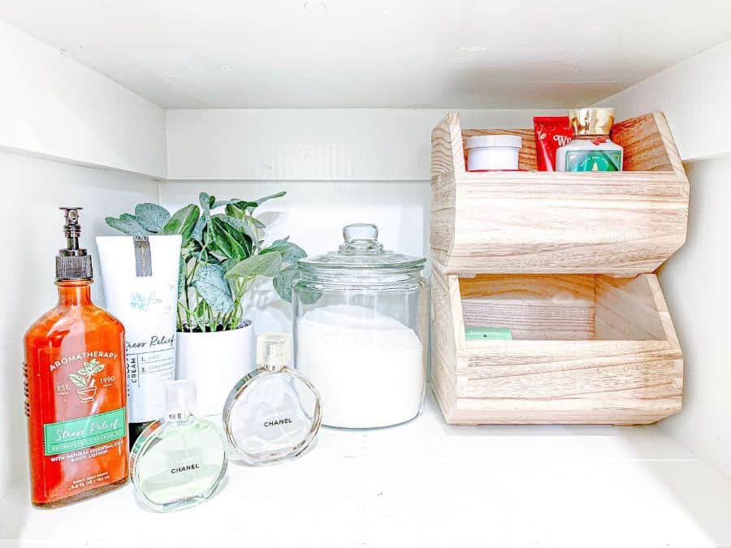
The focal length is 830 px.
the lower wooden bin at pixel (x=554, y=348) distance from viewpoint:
0.728 meters
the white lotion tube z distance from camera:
0.696 meters
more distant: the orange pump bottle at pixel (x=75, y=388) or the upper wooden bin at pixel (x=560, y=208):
the upper wooden bin
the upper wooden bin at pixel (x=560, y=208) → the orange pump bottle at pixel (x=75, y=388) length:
0.419 meters
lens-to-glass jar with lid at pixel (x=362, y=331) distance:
0.769 meters
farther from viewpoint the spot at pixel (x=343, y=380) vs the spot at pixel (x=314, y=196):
the spot at pixel (x=314, y=196)
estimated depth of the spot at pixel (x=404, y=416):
0.775 meters
